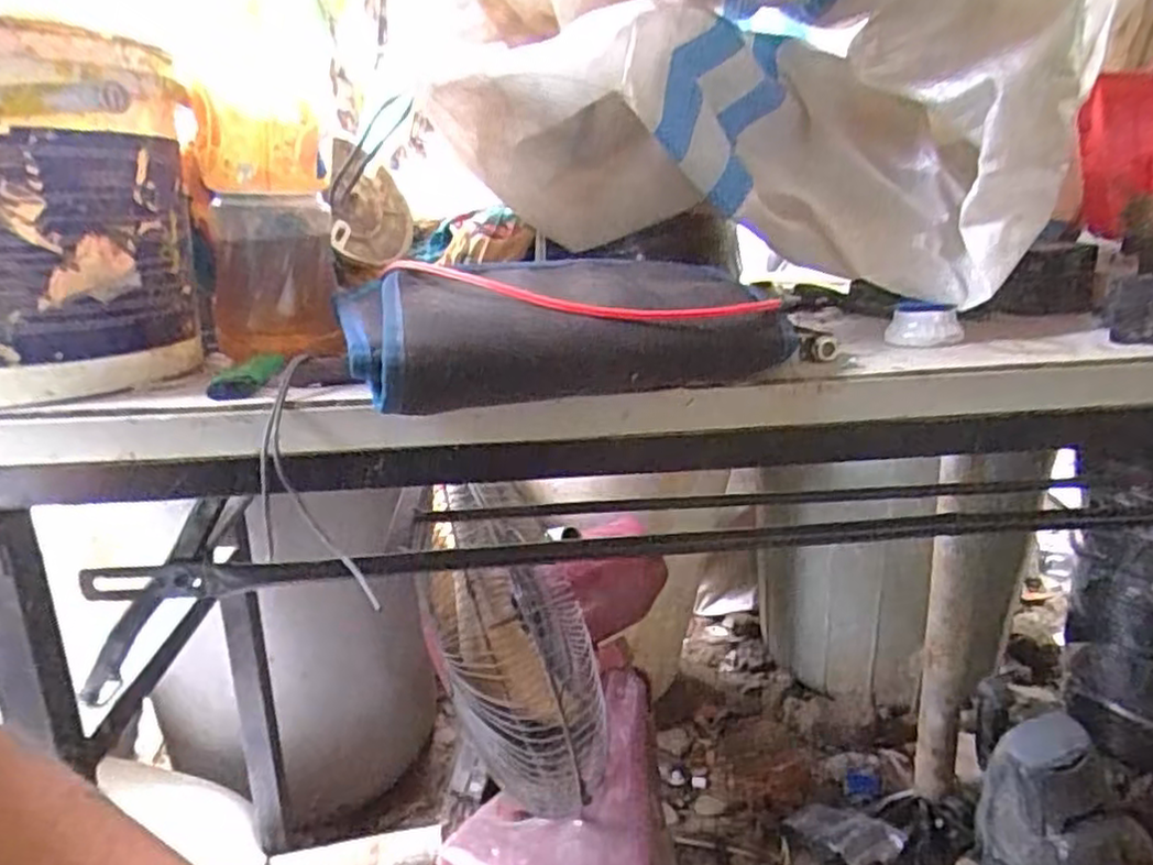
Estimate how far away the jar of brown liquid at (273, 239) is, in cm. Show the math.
Edges: (201, 83), (240, 361)
Real size ≈ 17.7 cm
Size in pixels = √((240 − 201)² + (361 − 83)²) = 281 px
Focal length ≈ 790 px
Depth = focal length × real size ÷ size in pixels = 790 × 17.7 ÷ 281 = 49.8 cm
